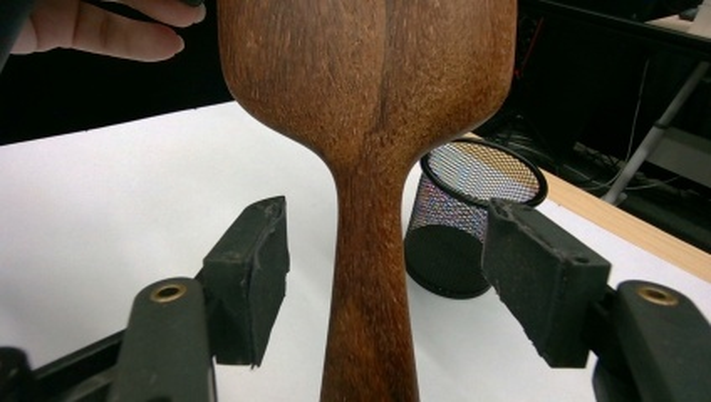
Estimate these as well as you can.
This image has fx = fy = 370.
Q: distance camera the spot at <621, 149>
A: Roughly 166.8 cm from the viewpoint.
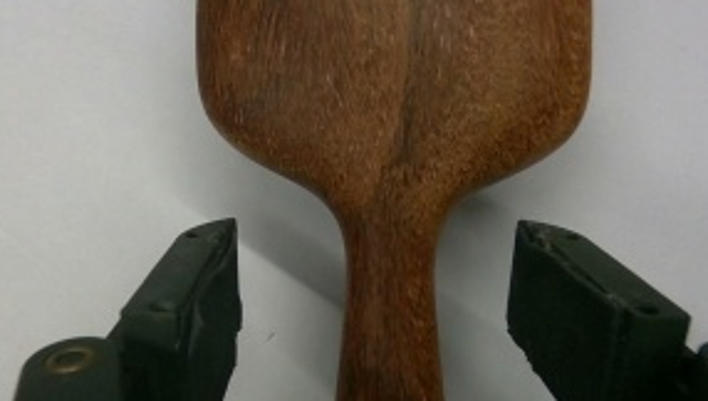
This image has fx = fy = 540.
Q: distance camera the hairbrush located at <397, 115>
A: Roughly 10.2 cm from the viewpoint.
